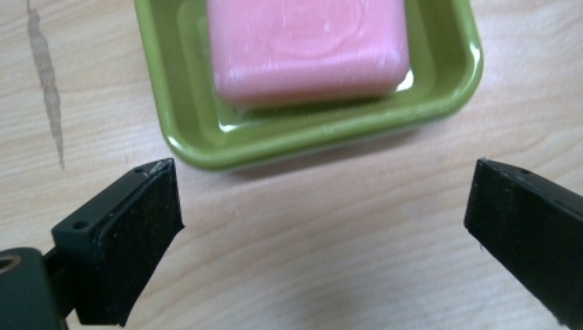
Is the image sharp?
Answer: Not very; it looks somewhat soft and grainy, though the main shapes are clear.
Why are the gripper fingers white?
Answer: They aren't white; the gripper fingers are black.
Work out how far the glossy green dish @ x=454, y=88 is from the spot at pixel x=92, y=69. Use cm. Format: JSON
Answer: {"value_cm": 18}
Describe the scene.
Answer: A shiny green dish holding a pink bar that looks like soap sits on a light wood-grain surface, cut off by the top of the photo. Two black gripper fingers reach in from the lower left and right. A dark streak marks the surface at the upper left.
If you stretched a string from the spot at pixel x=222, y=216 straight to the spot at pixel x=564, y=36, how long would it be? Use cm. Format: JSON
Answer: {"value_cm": 19}
